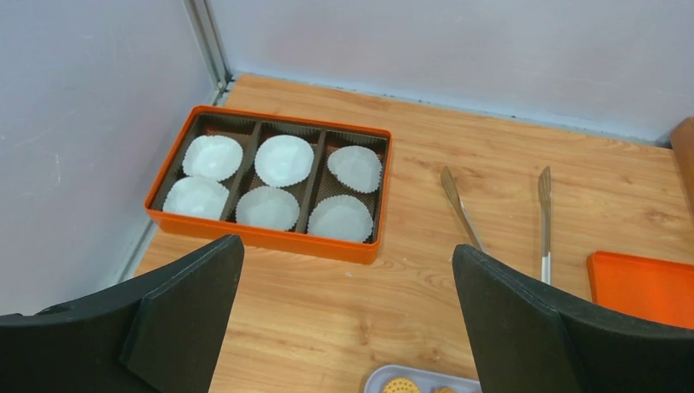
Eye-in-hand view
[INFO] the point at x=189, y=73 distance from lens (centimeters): 62.3
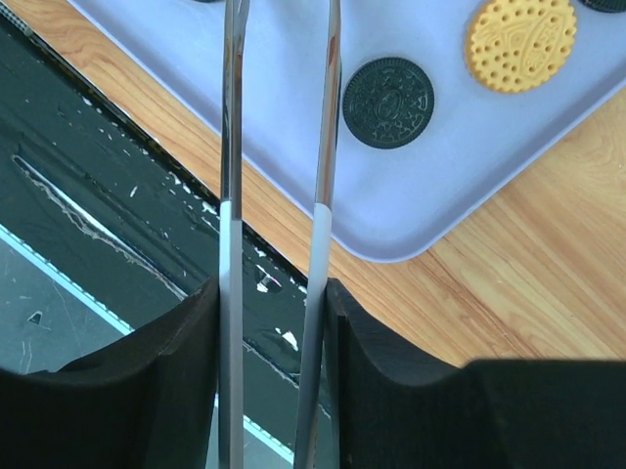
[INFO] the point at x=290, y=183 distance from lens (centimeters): 24.7
